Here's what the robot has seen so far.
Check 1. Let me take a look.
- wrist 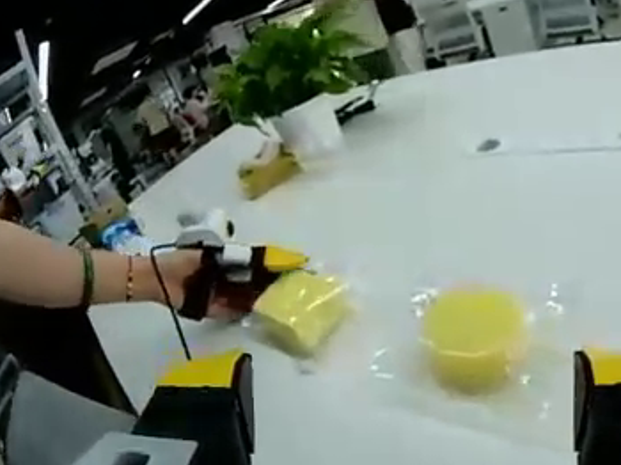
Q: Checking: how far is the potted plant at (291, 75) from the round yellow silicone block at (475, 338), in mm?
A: 669
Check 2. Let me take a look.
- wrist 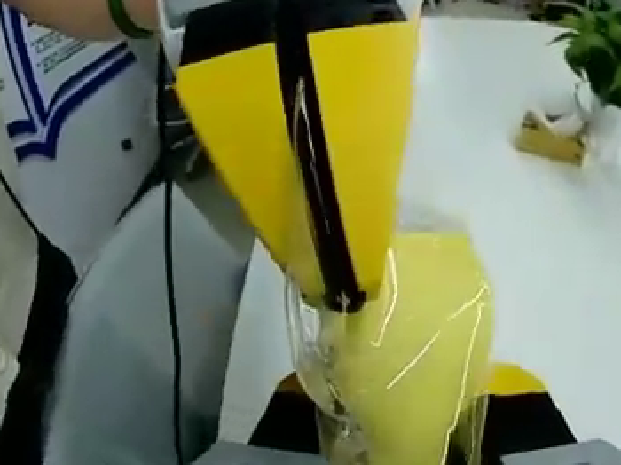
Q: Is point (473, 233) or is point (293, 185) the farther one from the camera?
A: point (473, 233)
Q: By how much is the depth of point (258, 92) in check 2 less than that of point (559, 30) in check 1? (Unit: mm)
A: 2136
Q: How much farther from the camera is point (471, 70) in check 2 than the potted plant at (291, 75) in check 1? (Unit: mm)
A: 184
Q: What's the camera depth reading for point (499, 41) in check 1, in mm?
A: 2519
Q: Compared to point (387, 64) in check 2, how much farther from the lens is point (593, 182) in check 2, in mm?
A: 455
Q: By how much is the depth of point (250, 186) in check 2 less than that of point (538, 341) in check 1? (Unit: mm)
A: 178
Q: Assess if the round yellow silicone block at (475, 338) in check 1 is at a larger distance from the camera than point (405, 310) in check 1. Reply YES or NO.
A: NO
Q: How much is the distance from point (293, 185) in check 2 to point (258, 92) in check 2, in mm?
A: 20
